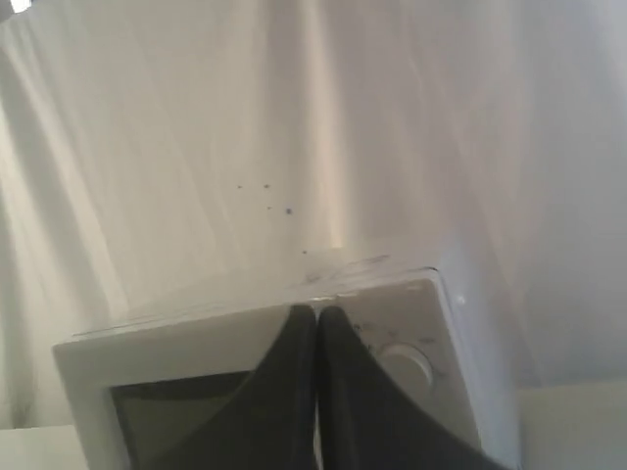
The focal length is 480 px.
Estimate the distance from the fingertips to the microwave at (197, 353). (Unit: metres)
The straight-line distance between the gripper tips and the microwave at (197, 353) is 0.373 m.
